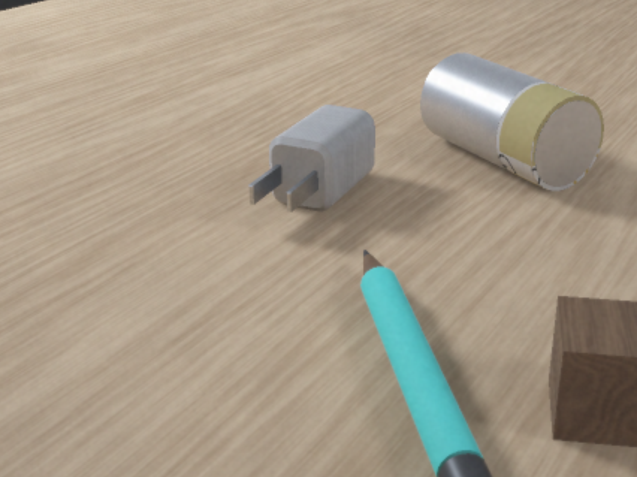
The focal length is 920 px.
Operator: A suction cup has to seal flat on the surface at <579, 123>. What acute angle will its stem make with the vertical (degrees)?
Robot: Approximately 90°.
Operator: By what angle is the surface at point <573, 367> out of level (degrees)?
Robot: Approximately 90°.
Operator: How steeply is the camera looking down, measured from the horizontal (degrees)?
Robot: Approximately 27°.
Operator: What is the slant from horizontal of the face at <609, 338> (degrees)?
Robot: Approximately 0°.
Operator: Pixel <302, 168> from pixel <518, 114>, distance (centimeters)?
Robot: Approximately 7.3 centimetres.
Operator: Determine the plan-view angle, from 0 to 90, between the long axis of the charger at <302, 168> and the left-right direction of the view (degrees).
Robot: Approximately 64°.
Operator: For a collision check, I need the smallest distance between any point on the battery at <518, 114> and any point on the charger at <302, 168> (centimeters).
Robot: Approximately 3.0 centimetres.
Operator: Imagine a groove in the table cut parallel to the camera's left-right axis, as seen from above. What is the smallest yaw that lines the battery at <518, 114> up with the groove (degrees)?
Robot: Approximately 60°.
